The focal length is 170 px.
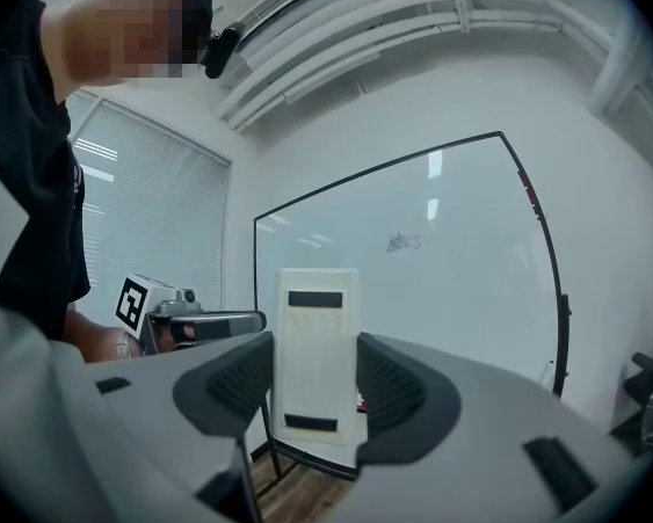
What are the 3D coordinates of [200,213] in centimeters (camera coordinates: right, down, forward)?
(-81.2, -29.7, 93.8)

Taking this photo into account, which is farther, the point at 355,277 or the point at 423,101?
the point at 423,101

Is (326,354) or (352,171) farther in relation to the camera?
(352,171)

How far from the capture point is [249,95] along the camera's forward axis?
3.526ft

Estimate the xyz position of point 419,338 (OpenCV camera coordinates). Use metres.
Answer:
(0.291, 0.242, 0.502)

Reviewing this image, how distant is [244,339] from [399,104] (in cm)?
145.7

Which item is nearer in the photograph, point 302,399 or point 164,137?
point 302,399

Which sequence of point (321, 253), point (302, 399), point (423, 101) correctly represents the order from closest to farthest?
point (302, 399)
point (321, 253)
point (423, 101)

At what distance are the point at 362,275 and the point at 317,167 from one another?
90.5 cm

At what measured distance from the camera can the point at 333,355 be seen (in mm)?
95

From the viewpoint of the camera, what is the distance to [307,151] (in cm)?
119.1

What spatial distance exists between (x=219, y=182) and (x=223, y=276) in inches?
27.12

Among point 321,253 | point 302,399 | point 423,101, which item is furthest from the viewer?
point 423,101

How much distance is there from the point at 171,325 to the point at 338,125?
1458mm

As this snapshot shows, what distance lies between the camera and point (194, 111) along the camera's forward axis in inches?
34.36

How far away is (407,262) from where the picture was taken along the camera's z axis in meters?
0.542

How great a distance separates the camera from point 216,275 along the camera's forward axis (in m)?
0.992

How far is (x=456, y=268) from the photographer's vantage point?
0.471 m

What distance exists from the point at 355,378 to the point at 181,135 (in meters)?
1.552

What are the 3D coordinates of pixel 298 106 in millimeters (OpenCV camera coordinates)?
(-249, -1512, 1322)

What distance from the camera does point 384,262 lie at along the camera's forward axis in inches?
22.69

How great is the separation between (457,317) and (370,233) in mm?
387

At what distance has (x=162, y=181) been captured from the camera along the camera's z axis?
28.95 inches
